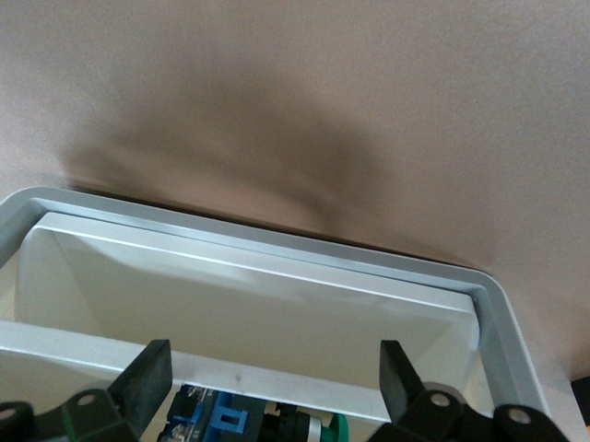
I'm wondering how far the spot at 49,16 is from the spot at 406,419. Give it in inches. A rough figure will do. About 8 inches
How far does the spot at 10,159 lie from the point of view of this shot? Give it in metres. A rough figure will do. About 0.21 metres
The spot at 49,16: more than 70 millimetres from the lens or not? Yes
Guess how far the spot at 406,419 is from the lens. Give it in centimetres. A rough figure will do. About 9 centimetres
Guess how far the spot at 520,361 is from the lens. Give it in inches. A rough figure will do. About 7 inches
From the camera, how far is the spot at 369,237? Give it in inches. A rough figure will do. About 8 inches
